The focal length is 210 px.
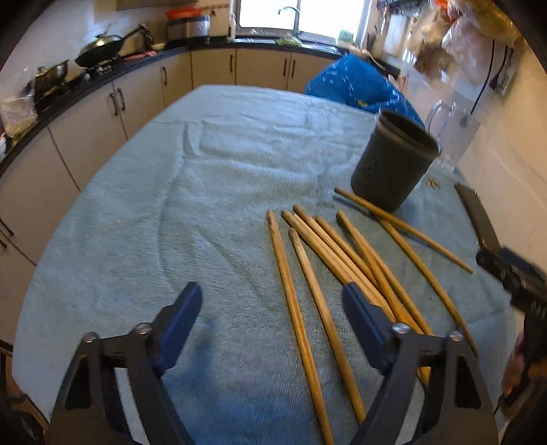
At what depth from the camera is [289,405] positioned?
0.108m

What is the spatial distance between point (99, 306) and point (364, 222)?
0.899 feet

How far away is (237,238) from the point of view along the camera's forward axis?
7.31 inches

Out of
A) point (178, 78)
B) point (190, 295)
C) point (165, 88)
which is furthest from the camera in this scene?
point (178, 78)

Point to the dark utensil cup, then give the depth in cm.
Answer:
(393, 163), 17.7 cm

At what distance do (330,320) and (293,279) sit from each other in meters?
0.046

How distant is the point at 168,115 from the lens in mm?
320

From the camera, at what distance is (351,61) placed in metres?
0.526

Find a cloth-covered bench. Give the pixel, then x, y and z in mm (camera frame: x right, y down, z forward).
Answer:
[144, 211], at (-134, -17, 190)

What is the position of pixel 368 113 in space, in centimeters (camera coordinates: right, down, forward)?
(24.1, -28.8, 43.0)

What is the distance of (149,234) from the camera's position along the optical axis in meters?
0.176

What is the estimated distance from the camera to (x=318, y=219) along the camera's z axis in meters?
0.203

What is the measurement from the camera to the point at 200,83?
122.8 cm

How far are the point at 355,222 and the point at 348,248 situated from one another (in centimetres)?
4.1

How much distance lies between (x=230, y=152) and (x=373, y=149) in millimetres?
175

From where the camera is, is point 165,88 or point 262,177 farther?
point 165,88

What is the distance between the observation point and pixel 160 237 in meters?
0.176

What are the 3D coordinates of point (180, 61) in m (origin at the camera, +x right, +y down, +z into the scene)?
(-0.614, -1.113, 0.968)

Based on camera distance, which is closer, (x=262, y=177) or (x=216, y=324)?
(x=216, y=324)
